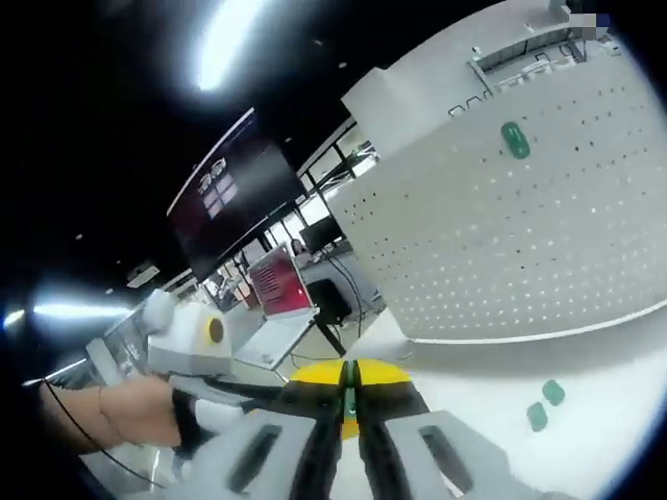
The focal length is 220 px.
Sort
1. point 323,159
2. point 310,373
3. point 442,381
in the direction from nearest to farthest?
point 310,373 < point 442,381 < point 323,159

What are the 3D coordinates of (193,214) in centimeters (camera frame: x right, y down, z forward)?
(-57.7, -15.8, 67.1)

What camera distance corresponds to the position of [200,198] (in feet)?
2.114

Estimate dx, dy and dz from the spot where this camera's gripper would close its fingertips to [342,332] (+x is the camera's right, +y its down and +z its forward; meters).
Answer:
(-0.066, 0.835, 2.322)

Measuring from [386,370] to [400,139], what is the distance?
9.407 feet

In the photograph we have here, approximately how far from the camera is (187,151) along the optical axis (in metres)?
1.905

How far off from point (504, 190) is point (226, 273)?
5459 mm

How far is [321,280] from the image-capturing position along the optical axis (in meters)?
2.762

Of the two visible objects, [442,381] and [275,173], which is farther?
[275,173]

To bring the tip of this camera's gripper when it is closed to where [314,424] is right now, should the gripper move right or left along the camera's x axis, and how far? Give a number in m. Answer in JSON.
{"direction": "left", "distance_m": 0.021}

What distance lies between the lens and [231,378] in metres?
0.163

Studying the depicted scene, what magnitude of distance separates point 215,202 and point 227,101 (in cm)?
189.5

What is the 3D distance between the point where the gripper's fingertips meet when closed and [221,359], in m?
0.135

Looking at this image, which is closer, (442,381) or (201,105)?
(442,381)

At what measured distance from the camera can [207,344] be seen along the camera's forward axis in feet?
0.486

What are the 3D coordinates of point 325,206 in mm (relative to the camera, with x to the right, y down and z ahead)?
(-485, -1120, 4913)

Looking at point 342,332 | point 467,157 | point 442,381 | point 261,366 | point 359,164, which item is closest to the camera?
point 467,157

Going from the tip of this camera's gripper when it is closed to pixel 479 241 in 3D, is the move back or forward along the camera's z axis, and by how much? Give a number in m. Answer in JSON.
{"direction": "forward", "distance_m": 0.141}

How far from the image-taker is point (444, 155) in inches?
9.56

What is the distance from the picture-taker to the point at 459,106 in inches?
73.57

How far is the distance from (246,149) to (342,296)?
2339mm

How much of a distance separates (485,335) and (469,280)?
0.424ft

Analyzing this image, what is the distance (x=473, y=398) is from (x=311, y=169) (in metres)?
4.974

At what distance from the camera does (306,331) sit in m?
0.639

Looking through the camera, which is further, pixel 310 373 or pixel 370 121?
pixel 370 121

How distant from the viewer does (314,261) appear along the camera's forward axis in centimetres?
299.7

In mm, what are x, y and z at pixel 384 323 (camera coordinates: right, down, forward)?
(111, 203, 636)
